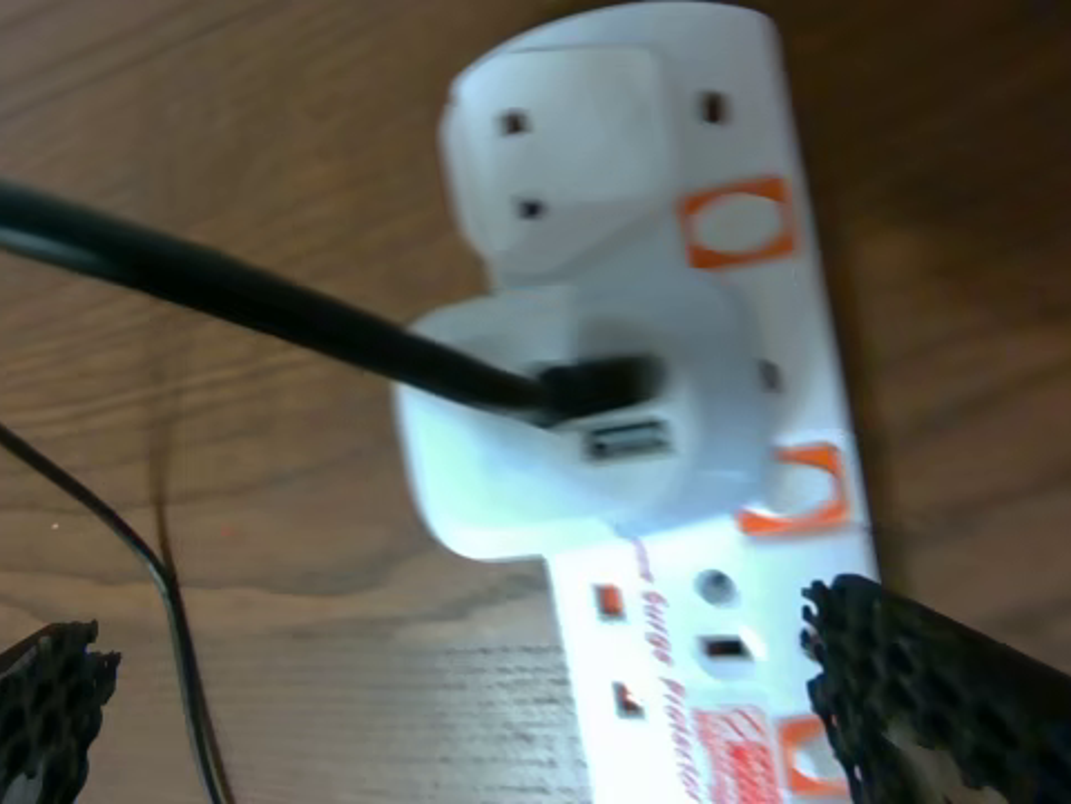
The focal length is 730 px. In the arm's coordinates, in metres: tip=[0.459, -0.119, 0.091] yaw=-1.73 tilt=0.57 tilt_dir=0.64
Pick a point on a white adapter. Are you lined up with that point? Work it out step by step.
White adapter: at (686, 503)
Where the gripper would land: (534, 571)
Gap right in the picture ~ 0.028 m
Gap up in the picture ~ 0.016 m
Picture right, in the arm's axes = (cos(yaw), sin(yaw)) = (cos(-1.73), sin(-1.73)) = (-0.159, -0.987)
Picture up, in the arm's axes = (-sin(yaw), cos(yaw)) = (0.987, -0.159)
Move = gap right * picture right + gap up * picture up = 0.028 * (-0.159, -0.987) + 0.016 * (0.987, -0.159) = (0.011, -0.030) m
Target = tip + move = (0.459, -0.119) + (0.011, -0.030) = (0.470, -0.149) m
Distance to move = sqrt(0.011**2 + (-0.030)**2) = 0.032 m
Lined up (within 0.02 m)? 0.032 >= 0.02, so no
